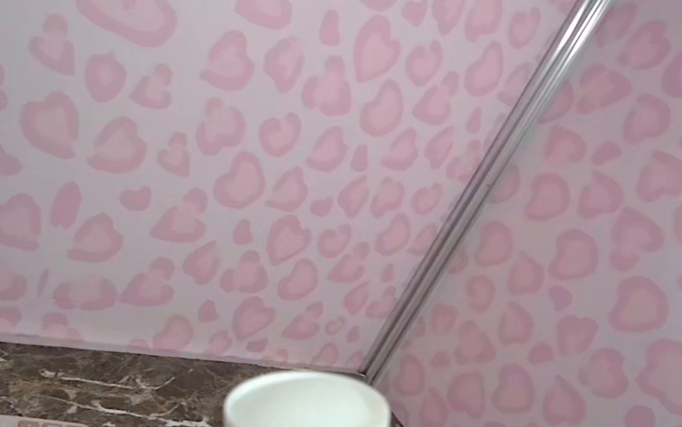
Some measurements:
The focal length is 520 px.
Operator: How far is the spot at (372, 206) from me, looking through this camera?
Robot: 82.8 cm
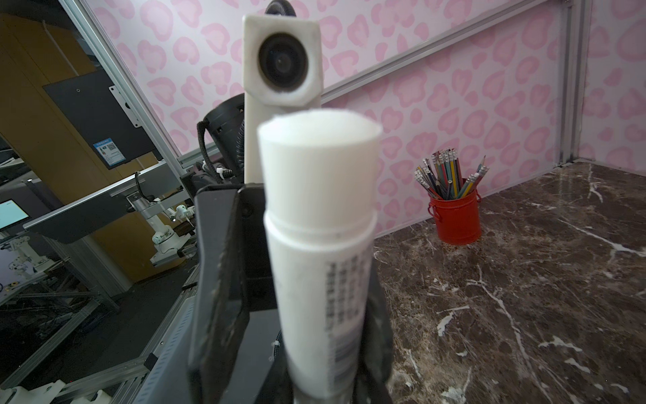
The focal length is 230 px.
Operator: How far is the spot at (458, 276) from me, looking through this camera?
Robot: 45.6 cm
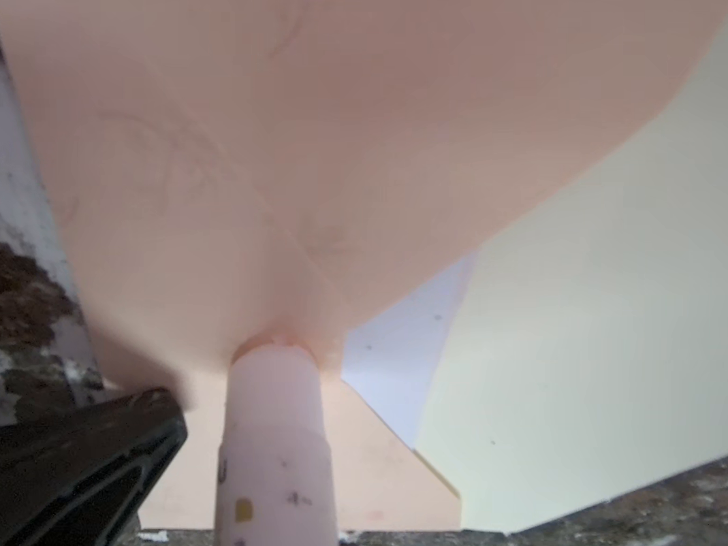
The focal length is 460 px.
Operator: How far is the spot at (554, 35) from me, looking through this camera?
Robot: 8.0 cm
